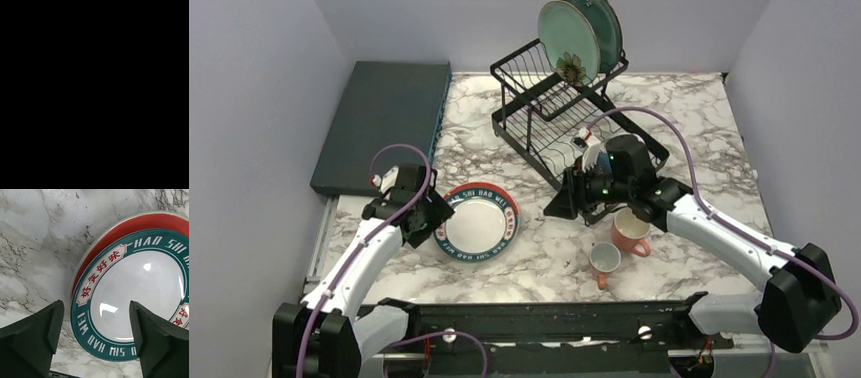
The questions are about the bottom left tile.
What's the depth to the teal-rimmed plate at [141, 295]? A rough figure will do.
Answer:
Around 22 centimeters.
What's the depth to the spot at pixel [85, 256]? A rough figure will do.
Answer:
Around 17 centimeters.
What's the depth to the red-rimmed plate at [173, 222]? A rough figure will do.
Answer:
Around 17 centimeters.
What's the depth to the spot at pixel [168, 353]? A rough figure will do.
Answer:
Around 6 centimeters.
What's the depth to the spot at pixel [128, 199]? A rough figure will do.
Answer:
Around 18 centimeters.
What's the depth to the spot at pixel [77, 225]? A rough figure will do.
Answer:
Around 18 centimeters.
